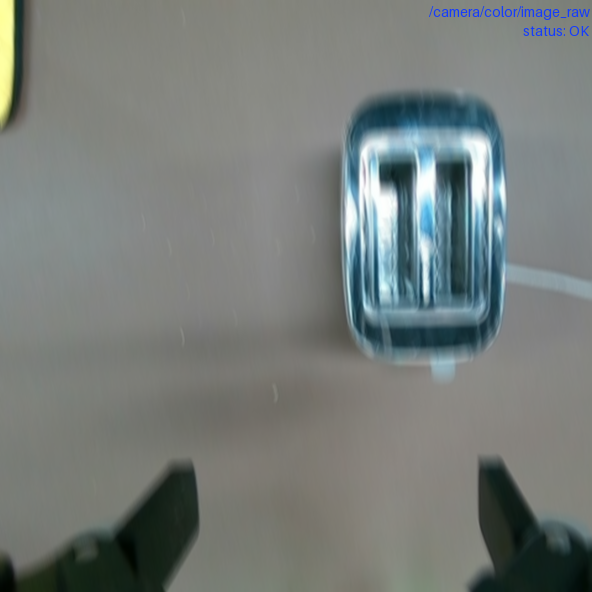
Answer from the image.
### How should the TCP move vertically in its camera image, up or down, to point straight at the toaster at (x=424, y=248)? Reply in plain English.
In the camera picture, the vertical way to aim at the toaster at (x=424, y=248) is up.

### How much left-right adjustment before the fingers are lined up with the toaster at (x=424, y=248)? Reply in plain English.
The side-to-side move that centers the gripper on the toaster at (x=424, y=248) is 65 mm to the right.

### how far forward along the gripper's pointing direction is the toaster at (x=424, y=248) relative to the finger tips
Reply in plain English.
Measured along the approach axis, the fingertips are short of the toaster at (x=424, y=248) by 293 mm.

